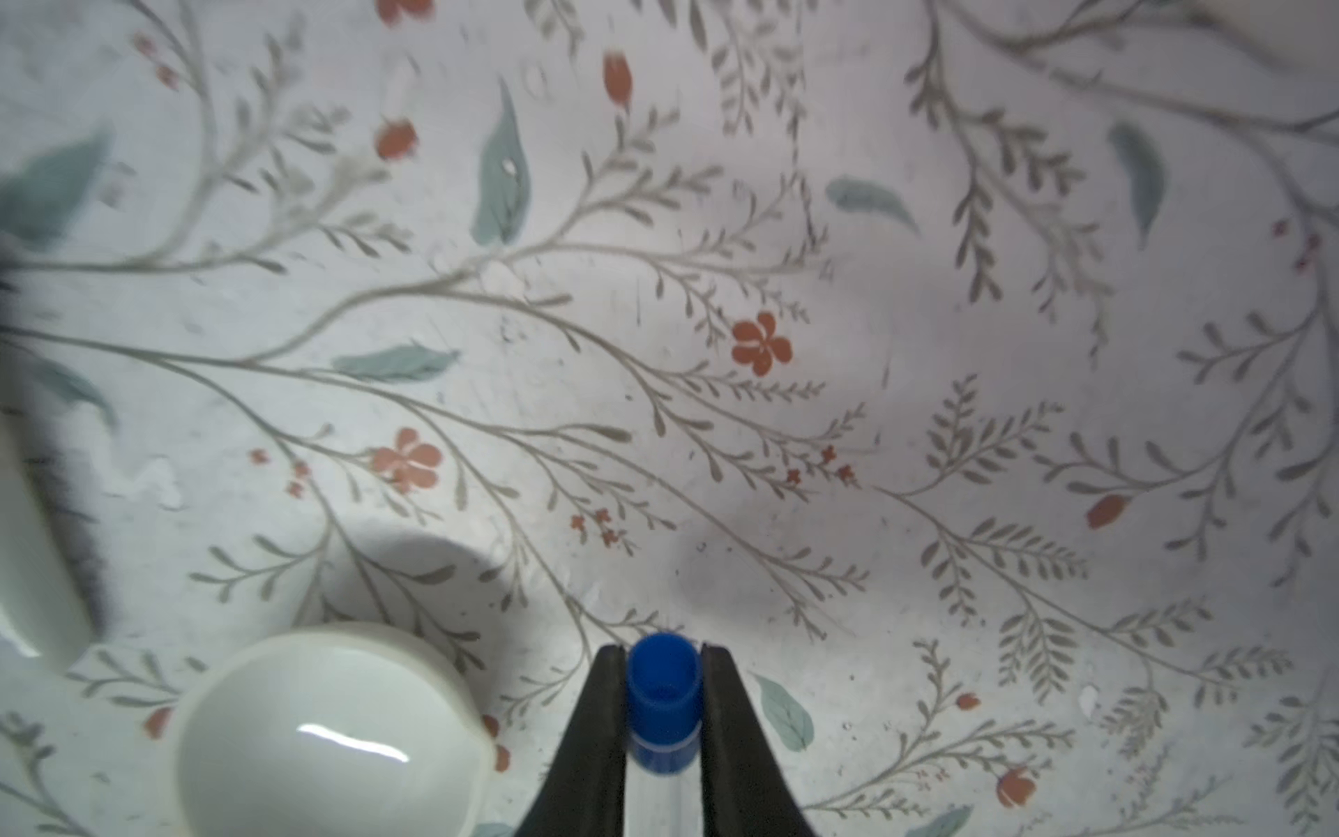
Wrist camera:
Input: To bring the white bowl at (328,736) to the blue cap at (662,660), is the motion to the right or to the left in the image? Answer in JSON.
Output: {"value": "right"}
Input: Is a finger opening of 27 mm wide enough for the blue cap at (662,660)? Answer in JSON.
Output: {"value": true}
